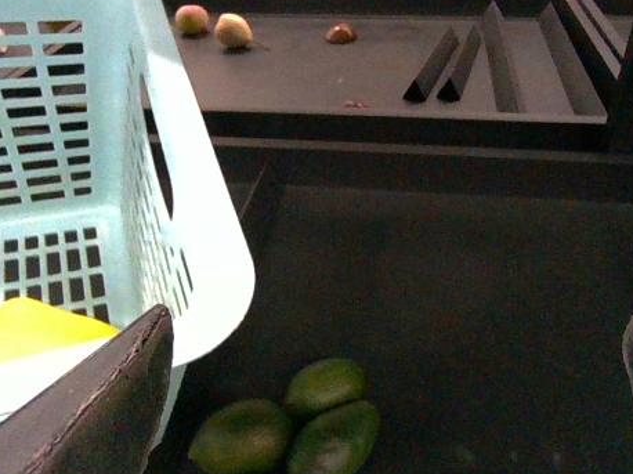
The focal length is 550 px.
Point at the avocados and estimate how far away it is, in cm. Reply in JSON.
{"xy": [331, 445], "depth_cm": 45.7}
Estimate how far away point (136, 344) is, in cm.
8.5
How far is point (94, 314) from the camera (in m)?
0.387
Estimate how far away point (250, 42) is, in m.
1.367
